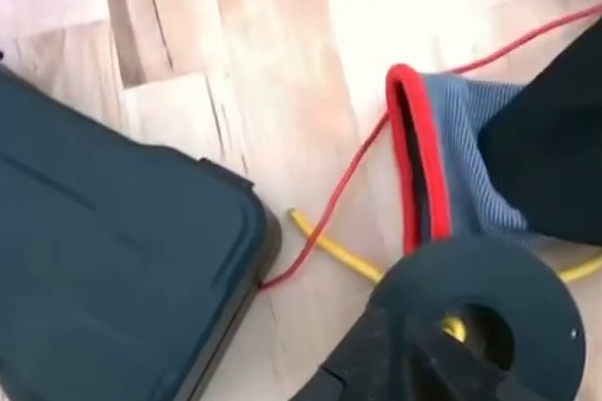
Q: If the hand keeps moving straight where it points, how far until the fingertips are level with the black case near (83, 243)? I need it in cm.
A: 3.9
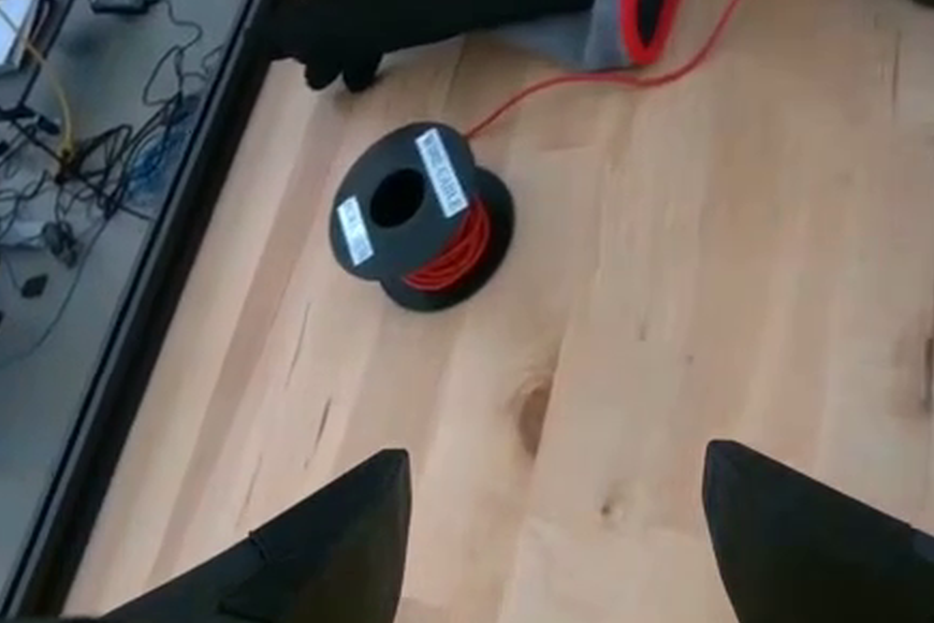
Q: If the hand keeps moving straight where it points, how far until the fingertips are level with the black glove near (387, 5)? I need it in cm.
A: 25.2
